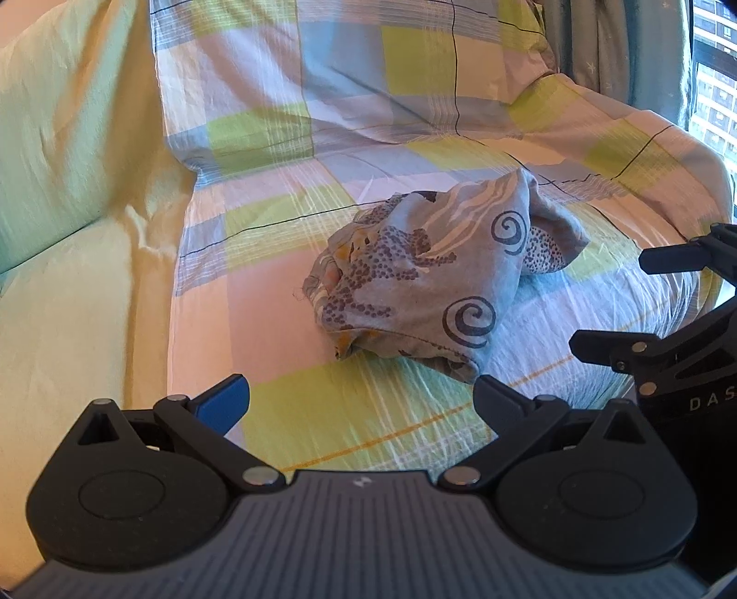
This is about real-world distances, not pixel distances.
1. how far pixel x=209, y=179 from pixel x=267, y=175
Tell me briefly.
Straight line: 11.4 centimeters.
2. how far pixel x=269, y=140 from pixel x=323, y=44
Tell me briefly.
Straight line: 19.1 centimeters.
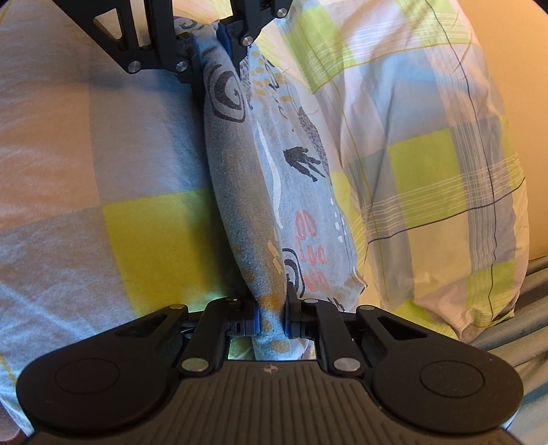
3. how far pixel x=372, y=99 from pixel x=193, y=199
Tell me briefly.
Straight line: 42.0 centimeters.
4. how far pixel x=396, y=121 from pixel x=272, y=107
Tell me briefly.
Straight line: 31.1 centimeters.
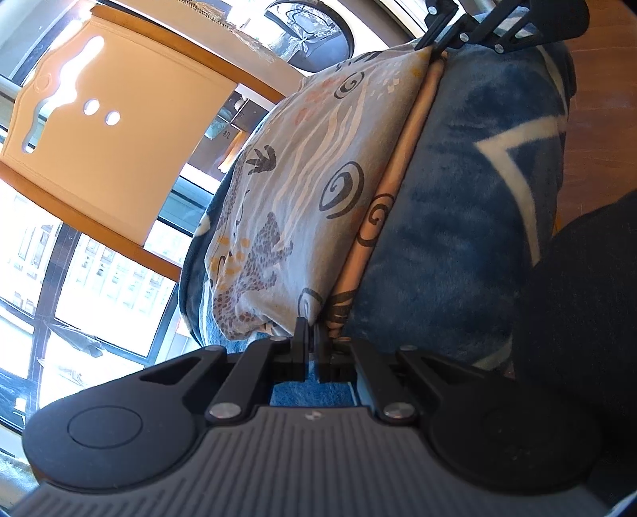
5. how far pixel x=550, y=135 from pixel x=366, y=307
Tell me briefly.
Straight line: 15.6 centimeters.
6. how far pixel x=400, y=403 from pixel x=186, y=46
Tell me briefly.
Straight line: 56.7 centimeters.
